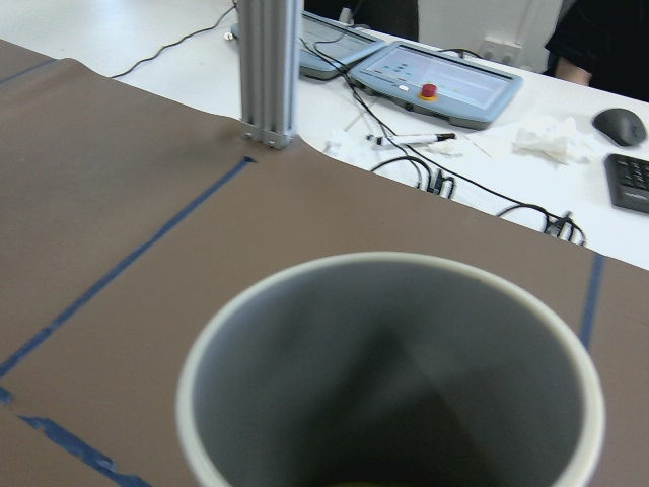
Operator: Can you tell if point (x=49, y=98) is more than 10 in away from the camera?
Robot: Yes
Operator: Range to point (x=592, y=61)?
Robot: Roughly 1.150 m.
